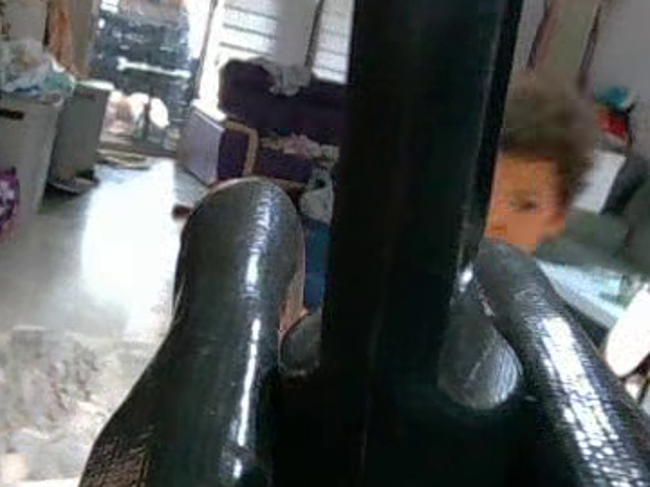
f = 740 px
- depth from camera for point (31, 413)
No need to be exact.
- 1676 mm.
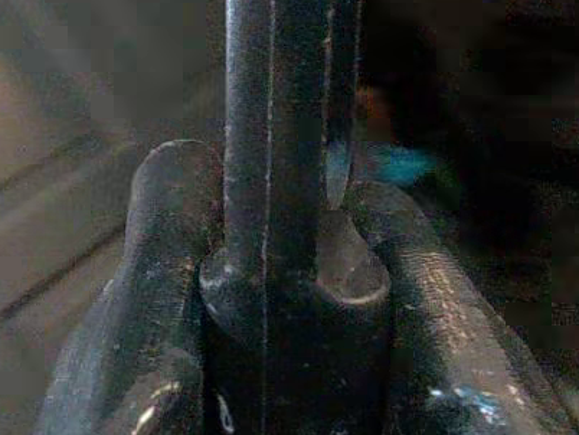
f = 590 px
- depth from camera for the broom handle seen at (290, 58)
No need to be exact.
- 58 mm.
